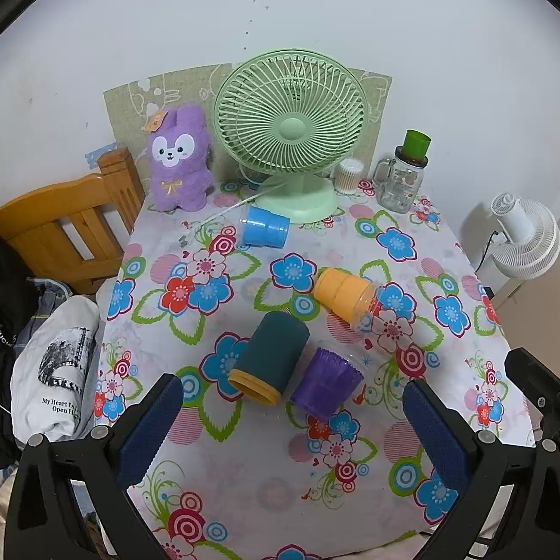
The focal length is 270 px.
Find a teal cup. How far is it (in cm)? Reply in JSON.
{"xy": [272, 358], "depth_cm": 30.3}
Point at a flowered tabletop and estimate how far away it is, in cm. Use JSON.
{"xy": [246, 474], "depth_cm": 27.1}
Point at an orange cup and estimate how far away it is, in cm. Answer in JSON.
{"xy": [345, 297], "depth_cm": 34.8}
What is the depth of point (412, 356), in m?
0.365
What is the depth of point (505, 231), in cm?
60.3
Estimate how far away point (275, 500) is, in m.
0.255
